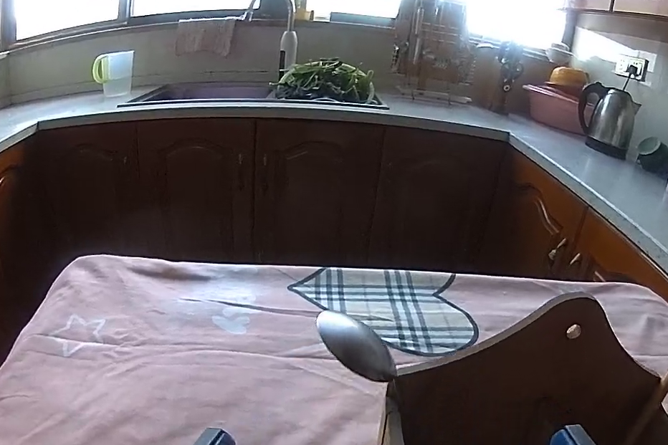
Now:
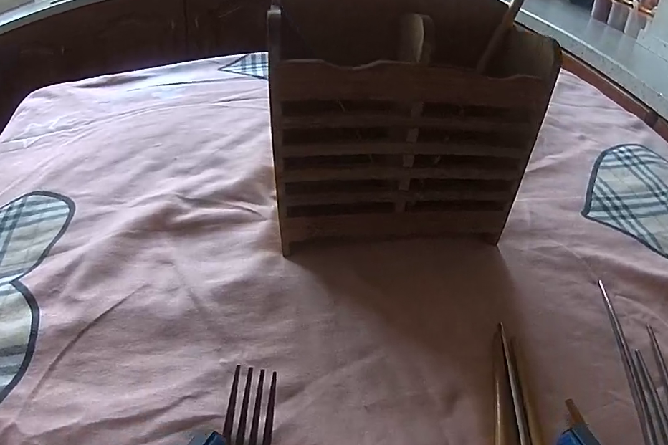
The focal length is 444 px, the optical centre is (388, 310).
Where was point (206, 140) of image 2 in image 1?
[278, 432]
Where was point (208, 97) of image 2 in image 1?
[278, 343]
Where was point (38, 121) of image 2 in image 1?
[82, 314]
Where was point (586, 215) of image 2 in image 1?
out of view
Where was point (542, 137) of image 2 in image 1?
hidden
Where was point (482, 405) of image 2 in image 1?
out of view
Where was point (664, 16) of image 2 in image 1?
out of view
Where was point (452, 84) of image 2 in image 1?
out of view
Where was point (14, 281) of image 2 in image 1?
out of view
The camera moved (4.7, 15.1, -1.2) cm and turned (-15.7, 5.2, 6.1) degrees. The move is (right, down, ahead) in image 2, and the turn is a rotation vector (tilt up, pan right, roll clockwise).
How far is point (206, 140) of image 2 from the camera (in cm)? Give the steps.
Match in image 1: (278, 432)
Lens distortion: too large to triangulate
Depth by eye ≈ 32.4 cm
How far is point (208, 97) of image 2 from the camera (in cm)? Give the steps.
Match in image 1: (278, 343)
Lens distortion: too large to triangulate
Depth by eye ≈ 38.1 cm
